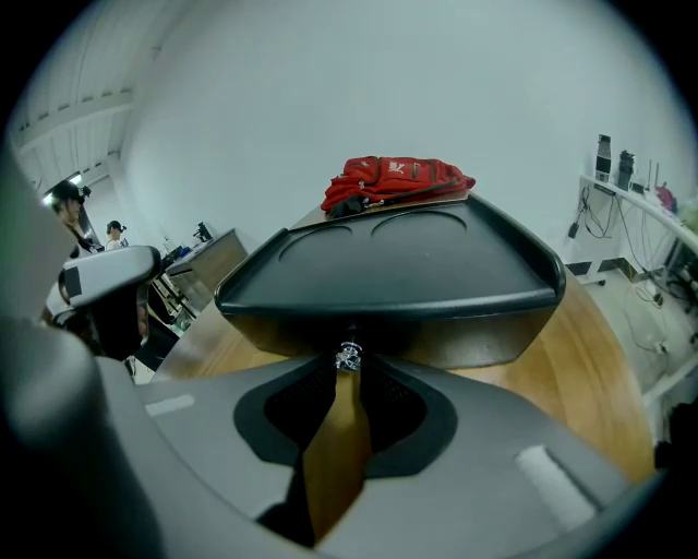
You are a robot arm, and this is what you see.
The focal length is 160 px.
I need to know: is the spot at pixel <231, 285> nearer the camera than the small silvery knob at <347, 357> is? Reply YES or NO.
NO
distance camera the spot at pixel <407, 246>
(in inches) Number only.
4.7
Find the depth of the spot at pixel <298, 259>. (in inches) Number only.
6.0
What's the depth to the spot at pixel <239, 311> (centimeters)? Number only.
11.5
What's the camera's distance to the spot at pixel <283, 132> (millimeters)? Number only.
666
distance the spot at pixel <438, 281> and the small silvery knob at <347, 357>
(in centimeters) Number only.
7.3
